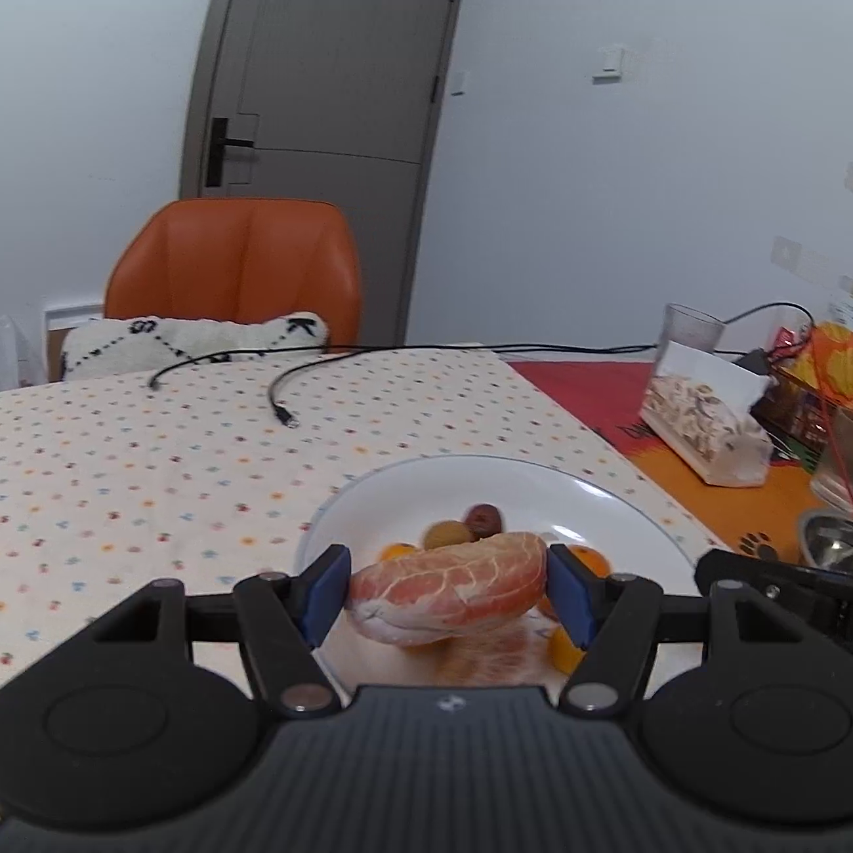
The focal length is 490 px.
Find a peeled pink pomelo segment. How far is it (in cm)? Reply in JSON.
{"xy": [457, 590], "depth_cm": 12.3}
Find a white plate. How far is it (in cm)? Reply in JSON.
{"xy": [391, 504], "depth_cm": 27.1}
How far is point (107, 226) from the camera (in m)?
1.17
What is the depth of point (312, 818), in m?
0.04
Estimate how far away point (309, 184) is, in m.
1.45
